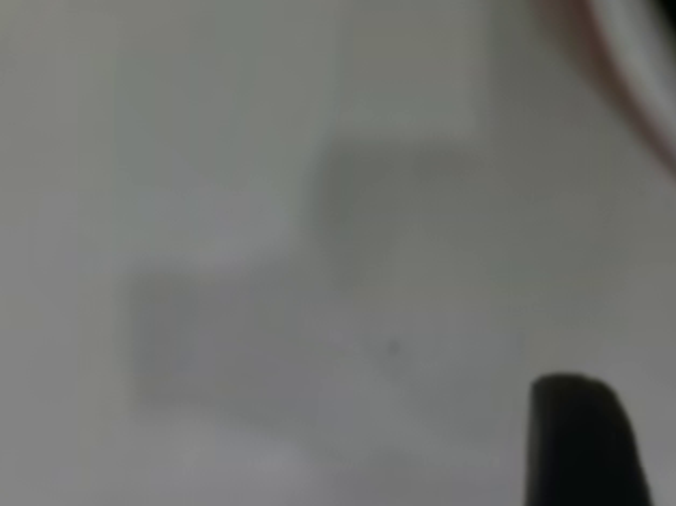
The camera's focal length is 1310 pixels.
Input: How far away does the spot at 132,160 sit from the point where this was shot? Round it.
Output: 0.20m
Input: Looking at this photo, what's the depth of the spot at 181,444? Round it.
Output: 0.22m
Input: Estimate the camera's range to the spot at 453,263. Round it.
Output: 0.20m
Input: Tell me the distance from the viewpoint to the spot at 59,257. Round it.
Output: 0.21m
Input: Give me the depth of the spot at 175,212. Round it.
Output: 0.21m
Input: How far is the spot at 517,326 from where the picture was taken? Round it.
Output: 0.20m
